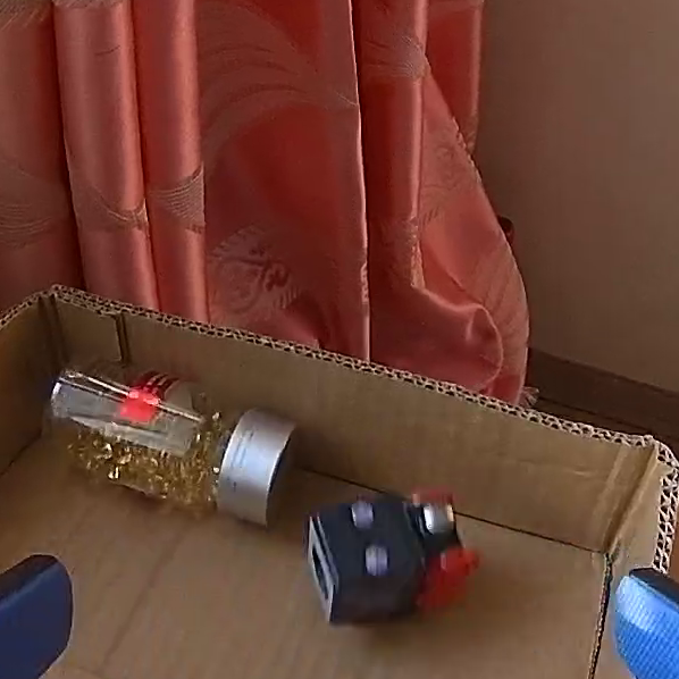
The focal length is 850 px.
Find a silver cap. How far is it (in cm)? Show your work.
Position in the image: (258, 443)
Edges: (237, 516), (268, 412)
Apparent size = sqrt((268 - 237)**2 + (516 - 412)**2) = 109 px
Physical size ~ 4.0 cm
Depth = focal length * physical size / apparent size = 850 * 4.0 / 109 = 31.2 cm
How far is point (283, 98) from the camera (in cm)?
59.8
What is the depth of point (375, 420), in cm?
31.3
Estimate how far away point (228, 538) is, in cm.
31.9
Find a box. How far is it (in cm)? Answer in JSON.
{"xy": [201, 673], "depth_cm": 27.7}
